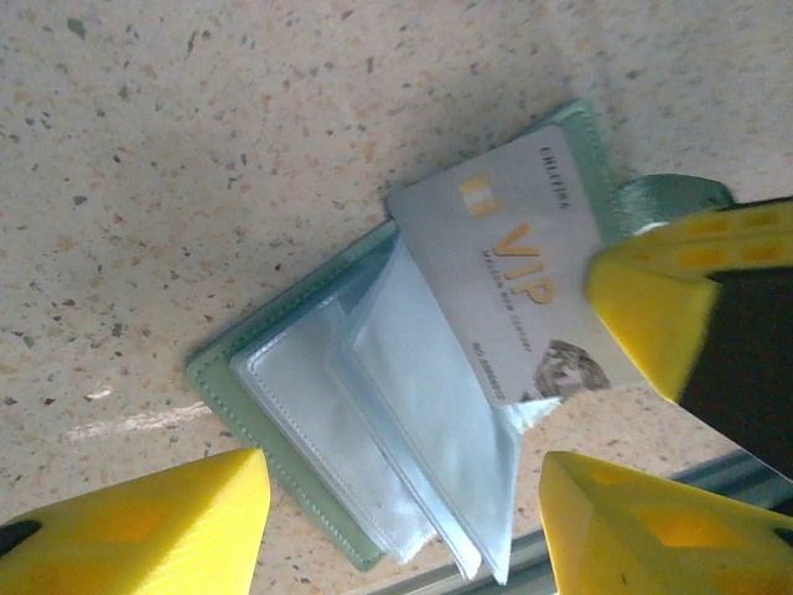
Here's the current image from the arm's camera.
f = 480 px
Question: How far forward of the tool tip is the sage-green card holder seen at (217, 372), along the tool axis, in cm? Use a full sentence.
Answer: Projected onto the approach axis, the distance from the fingertips to the sage-green card holder seen at (217, 372) comes to 5.0 centimetres.

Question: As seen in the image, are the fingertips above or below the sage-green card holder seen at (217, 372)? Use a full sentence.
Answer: The fingertips appear below the sage-green card holder seen at (217, 372) in the image.

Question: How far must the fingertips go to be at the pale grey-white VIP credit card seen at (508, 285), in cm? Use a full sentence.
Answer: The distance from the fingertips to the pale grey-white VIP credit card seen at (508, 285) is 7.8 centimetres.

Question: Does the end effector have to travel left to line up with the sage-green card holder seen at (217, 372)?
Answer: Yes

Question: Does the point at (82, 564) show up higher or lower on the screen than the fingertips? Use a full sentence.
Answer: In the photo, the point at (82, 564) appears lower than the fingertips.

